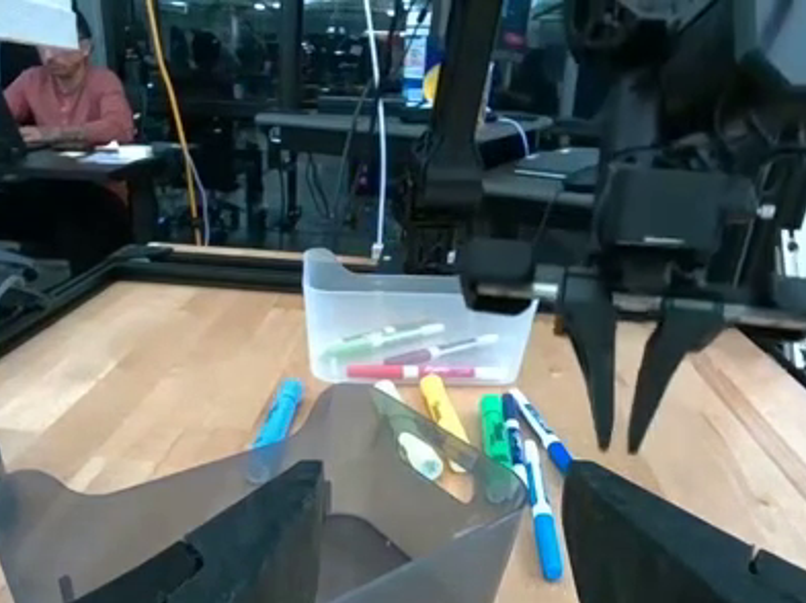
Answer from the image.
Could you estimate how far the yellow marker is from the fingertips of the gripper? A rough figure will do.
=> ~42 cm
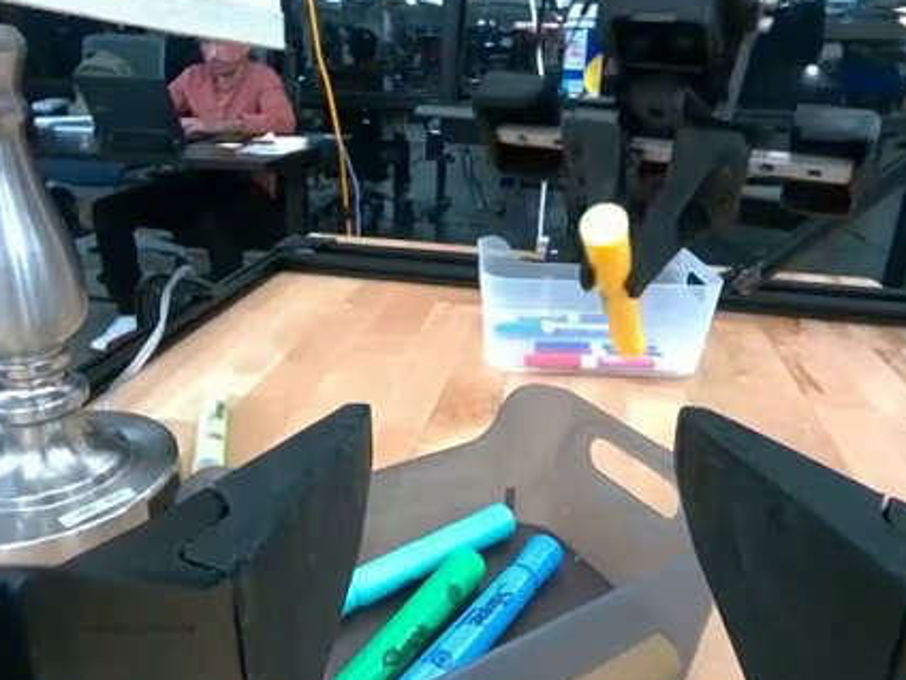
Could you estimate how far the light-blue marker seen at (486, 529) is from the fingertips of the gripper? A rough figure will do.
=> ~26 cm
